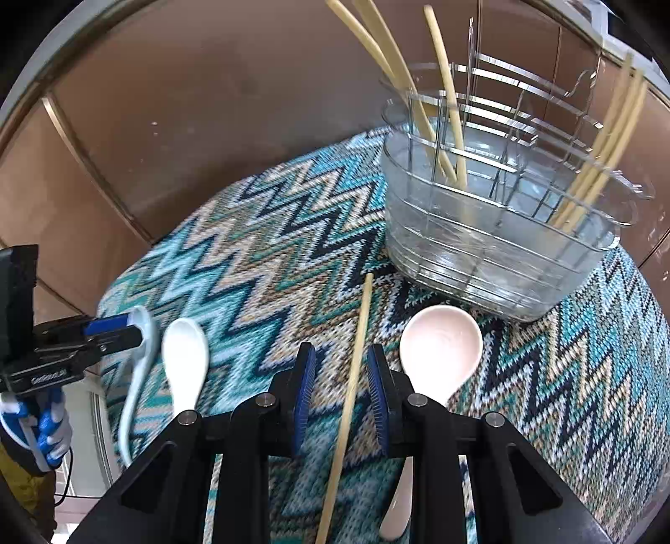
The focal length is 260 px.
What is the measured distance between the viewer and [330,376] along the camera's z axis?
0.515 ft

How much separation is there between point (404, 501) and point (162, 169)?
0.388m

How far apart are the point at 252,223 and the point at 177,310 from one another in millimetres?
108

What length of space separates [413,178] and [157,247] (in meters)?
0.275

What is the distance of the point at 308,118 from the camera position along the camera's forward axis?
27.0 cm

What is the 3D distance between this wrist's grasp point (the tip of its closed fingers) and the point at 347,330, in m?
0.043

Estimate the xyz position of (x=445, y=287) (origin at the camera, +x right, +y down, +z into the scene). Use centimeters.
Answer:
(7.0, 0.2, 16.3)

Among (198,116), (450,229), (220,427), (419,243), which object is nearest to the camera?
(220,427)

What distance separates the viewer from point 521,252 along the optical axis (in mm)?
105

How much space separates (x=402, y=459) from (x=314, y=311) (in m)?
0.115

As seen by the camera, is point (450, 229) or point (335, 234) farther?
point (335, 234)

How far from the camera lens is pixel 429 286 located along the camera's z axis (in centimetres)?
17.2

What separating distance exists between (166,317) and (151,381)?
60mm

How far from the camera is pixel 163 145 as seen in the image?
213 mm

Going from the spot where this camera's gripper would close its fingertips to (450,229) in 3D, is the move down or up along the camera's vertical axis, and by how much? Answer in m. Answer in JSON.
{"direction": "up", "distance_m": 0.064}

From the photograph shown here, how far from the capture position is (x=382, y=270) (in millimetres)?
191

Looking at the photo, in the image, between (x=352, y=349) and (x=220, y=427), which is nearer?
(x=220, y=427)

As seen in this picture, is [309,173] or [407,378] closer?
[407,378]

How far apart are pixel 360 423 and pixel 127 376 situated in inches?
8.38

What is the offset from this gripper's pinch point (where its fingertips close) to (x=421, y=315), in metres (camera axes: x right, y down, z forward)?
(0.046, -0.019, 0.017)

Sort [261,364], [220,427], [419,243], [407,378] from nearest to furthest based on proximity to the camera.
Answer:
[220,427] < [407,378] < [419,243] < [261,364]

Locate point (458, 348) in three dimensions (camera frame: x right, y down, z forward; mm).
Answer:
(69, 37, 138)

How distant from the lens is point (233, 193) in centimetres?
25.5

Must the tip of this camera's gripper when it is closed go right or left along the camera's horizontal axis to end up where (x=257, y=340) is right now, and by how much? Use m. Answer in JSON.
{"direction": "left", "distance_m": 0.060}

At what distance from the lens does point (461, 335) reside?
138 mm

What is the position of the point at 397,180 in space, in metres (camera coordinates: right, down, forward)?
(0.029, -0.053, 0.123)

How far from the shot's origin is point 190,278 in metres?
0.210
